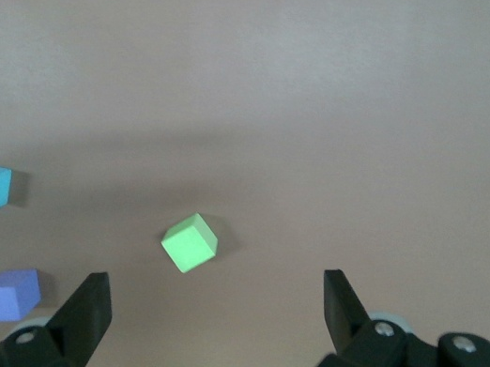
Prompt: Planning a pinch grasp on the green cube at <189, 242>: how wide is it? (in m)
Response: 0.08 metres.

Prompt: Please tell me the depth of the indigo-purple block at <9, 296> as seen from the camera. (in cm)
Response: 58 centimetres.

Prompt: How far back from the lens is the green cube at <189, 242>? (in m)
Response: 0.56 metres.

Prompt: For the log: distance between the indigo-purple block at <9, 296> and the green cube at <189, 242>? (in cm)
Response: 31 centimetres.

